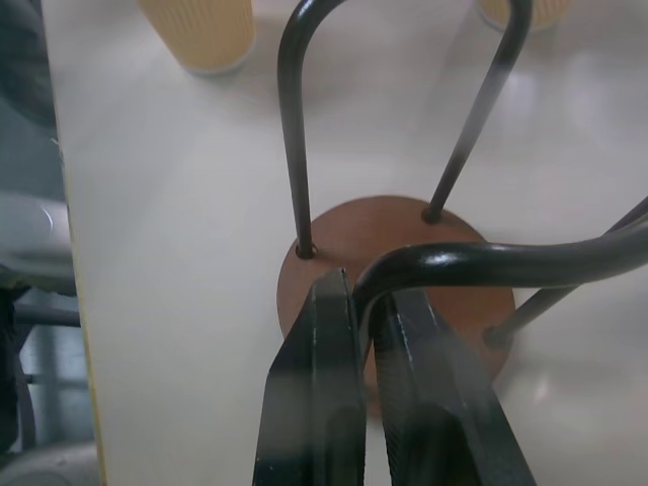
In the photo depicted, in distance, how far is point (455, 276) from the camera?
6.1 cm

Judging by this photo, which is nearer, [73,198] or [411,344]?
[411,344]

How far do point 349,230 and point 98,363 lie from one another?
0.14m

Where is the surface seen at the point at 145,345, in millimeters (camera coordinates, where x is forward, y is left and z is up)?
(196, 85, -50)

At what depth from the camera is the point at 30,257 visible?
1.186 feet

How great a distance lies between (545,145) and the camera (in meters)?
0.22

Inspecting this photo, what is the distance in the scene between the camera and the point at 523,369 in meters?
0.18

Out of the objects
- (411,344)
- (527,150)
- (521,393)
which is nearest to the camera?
(411,344)

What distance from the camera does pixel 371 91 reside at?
9.30 inches

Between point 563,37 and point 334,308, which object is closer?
point 334,308

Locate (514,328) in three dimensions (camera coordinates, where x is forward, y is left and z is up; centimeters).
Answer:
(16.7, -8.2, -3.6)

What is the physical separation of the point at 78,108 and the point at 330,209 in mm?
178

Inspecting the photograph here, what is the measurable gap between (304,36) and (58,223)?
0.39m

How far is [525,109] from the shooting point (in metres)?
0.23

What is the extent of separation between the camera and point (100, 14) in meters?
0.27

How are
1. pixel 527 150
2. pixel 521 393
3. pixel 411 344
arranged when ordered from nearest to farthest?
1. pixel 411 344
2. pixel 521 393
3. pixel 527 150

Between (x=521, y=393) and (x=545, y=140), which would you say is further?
(x=545, y=140)

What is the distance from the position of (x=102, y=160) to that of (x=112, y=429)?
149 millimetres

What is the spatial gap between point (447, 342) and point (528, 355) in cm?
13.5

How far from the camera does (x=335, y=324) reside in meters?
0.07

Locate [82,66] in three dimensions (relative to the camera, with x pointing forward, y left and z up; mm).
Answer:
(261, 156, 117)

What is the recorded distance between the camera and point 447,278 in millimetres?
62

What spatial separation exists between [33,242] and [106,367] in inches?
9.49
